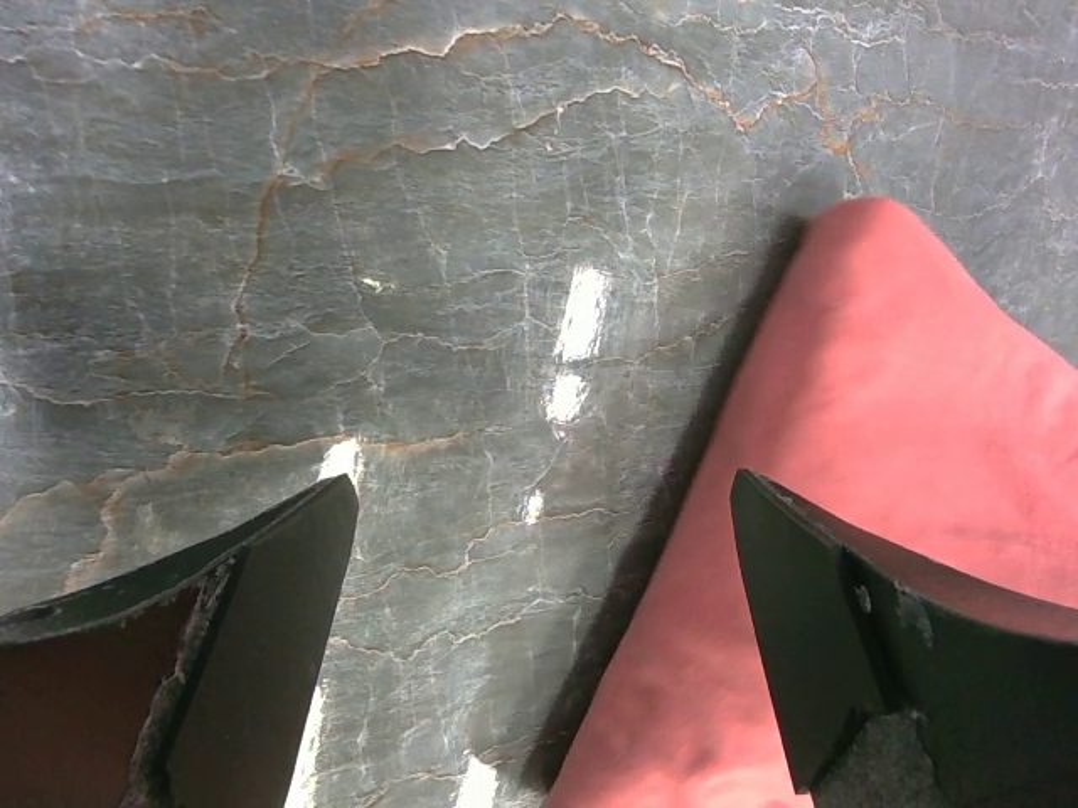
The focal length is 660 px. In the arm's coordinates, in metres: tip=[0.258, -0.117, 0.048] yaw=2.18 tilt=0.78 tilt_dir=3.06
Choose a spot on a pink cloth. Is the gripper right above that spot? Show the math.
Pink cloth: at (893, 396)
Spot straight below the gripper: (464, 436)
Gap right in the picture ~ 0.124 m
Gap up in the picture ~ 0.003 m
Picture right, in the arm's axes = (cos(yaw), sin(yaw)) = (cos(2.18), sin(2.18)) = (-0.572, 0.820)
Picture up, in the arm's axes = (-sin(yaw), cos(yaw)) = (-0.820, -0.572)
Move = gap right * picture right + gap up * picture up = 0.124 * (-0.572, 0.820) + 0.003 * (-0.820, -0.572) = (-0.073, 0.100) m
New position = tip + move = (0.258, -0.117) + (-0.073, 0.100) = (0.185, -0.017) m
Length of the move = sqrt((-0.073)**2 + 0.100**2) = 0.124 m
Lined up (within 0.02 m)? 0.124 >= 0.02, so no
